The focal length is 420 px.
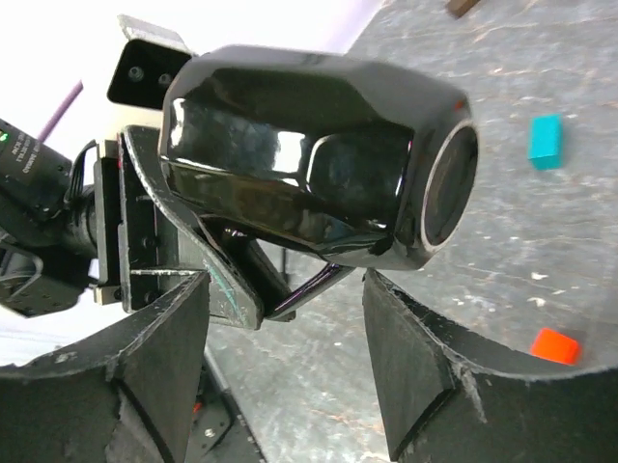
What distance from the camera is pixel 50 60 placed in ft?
1.920

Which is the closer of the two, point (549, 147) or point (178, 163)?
point (178, 163)

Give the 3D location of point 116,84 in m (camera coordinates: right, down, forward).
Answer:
(-0.103, -0.078, 0.217)

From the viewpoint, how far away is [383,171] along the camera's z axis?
0.120 meters

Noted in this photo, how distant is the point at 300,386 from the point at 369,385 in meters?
0.096

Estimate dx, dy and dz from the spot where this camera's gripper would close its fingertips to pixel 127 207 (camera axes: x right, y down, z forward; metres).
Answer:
(-0.086, -0.030, 0.064)

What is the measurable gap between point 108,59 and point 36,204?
0.103 meters

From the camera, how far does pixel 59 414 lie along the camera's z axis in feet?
0.165

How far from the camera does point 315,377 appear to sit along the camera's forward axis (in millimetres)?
501

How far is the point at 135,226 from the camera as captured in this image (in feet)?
0.709

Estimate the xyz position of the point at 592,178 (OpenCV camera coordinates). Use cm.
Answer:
(26.8, -5.0, 40.4)

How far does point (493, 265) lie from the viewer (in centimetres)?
42.7

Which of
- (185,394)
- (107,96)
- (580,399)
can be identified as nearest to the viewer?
(580,399)

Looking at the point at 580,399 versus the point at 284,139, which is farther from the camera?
the point at 284,139

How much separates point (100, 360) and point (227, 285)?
0.123 m

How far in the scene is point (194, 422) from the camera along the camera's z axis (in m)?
0.575

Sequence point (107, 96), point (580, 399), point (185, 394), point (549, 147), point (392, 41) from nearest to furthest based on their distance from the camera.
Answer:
1. point (580, 399)
2. point (185, 394)
3. point (107, 96)
4. point (549, 147)
5. point (392, 41)

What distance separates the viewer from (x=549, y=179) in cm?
43.0

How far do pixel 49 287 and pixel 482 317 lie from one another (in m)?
0.379

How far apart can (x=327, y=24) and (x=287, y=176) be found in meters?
0.757

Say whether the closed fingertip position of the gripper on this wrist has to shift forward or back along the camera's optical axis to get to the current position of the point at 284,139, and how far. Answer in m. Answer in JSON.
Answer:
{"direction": "back", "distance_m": 0.019}

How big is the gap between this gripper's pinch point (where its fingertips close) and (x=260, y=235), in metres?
0.020

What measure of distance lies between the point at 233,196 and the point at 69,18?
60.7 centimetres

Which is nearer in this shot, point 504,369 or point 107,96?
point 504,369

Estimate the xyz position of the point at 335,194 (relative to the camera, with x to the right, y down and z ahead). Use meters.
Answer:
(0.008, -0.011, 0.125)

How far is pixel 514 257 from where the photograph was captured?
0.418 metres

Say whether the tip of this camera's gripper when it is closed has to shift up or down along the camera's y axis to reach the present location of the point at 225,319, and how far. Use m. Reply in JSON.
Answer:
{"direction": "down", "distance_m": 0.024}
